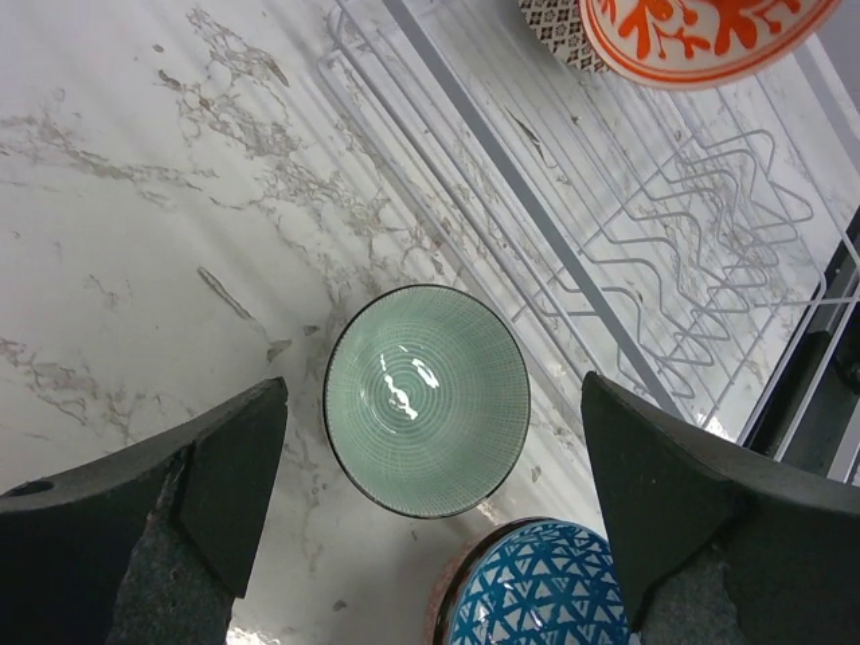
Question: How far does the TCP still need to travel forward to reach the level of the orange floral bowl at 661,43?
Answer: 19.7 centimetres along the approach axis.

Question: How much lateral travel brings the tool tip in line with the green bowl at 427,399?
Answer: Just about 0.4 centimetres left.

Question: Is the gripper going to be short of the green bowl at 427,399 even after moving 5 centimetres in the direction it points?
Answer: Yes.

Question: How far sideways must you move the gripper to be aligned with the orange floral bowl at 661,43?
Answer: Roughly 11.6 centimetres right for the orange floral bowl at 661,43.

